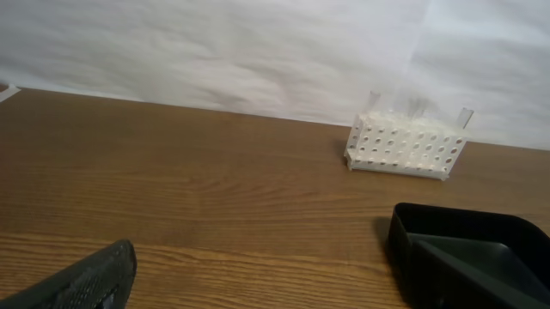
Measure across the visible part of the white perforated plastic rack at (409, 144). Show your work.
Actual span ≈ 18.2 cm
Opposite edges: (351, 133), (463, 145)
Apparent span = sqrt((463 - 351)^2 + (145 - 133)^2) = 113 px
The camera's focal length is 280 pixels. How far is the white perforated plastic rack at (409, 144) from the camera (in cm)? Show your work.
Distance = focal length * actual span / apparent span = 280 * 18.2 / 113 = 45.1 cm
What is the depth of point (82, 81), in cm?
59.8
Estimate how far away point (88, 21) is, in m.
0.533
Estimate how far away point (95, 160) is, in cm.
41.2
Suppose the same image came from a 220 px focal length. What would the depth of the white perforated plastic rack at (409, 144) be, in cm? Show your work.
Distance = focal length * actual span / apparent span = 220 * 18.2 / 113 = 35.4 cm
